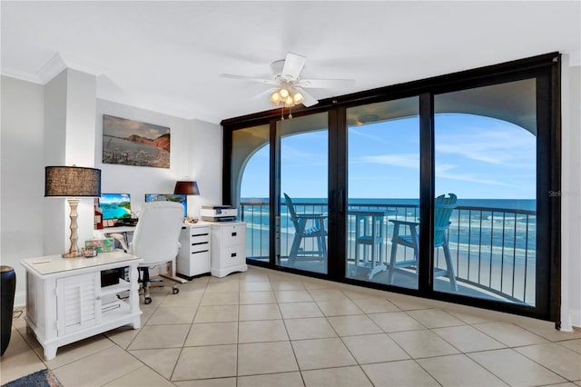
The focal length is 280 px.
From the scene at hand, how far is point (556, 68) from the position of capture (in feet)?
7.80

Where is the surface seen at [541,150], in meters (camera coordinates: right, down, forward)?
(2.23, -0.38, 2.45)

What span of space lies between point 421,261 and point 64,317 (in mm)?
3182

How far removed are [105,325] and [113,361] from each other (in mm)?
379

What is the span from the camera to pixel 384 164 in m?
3.35

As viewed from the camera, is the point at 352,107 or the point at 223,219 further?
the point at 223,219

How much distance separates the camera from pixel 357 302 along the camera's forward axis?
296cm

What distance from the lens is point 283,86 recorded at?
2527 millimetres

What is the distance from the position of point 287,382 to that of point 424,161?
2445 millimetres

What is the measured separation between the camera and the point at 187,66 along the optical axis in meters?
2.68

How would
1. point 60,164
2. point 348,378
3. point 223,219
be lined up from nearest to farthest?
point 348,378
point 60,164
point 223,219

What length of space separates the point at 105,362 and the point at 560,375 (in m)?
2.99

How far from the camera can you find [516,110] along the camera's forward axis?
263 centimetres

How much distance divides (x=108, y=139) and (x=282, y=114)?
2288mm

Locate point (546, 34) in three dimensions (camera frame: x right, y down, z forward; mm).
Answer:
(1943, -1205, 2096)

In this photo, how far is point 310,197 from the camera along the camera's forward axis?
13.0 ft

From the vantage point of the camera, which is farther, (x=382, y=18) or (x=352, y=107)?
(x=352, y=107)

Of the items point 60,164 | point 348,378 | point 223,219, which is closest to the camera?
point 348,378

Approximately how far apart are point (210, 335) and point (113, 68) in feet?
8.78

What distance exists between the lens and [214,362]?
1.88m

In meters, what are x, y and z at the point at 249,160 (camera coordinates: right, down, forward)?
(-0.70, -0.56, 4.67)

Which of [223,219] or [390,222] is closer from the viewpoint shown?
[390,222]

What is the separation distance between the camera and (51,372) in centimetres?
176
